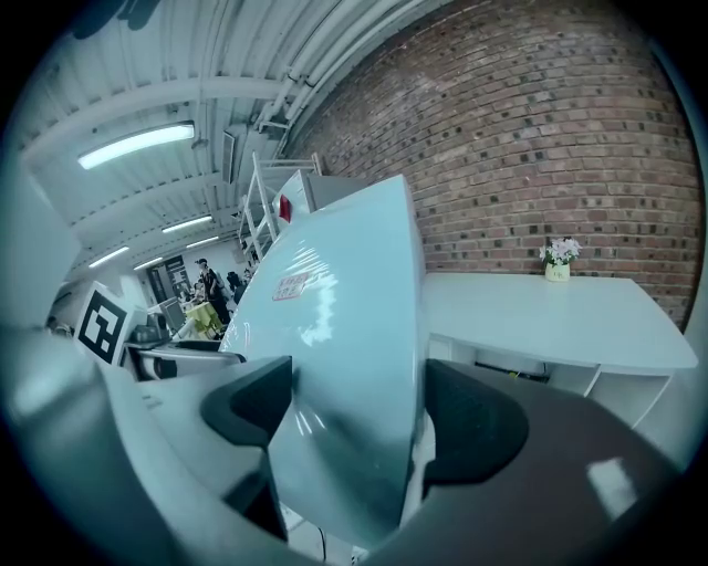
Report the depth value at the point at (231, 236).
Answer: about 500.8 centimeters
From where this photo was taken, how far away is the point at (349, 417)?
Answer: about 7.0 centimeters
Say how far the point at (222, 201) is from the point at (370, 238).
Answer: about 482.3 centimeters
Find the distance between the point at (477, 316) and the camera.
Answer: about 50.4 centimeters
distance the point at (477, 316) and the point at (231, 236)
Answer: about 682.8 centimeters
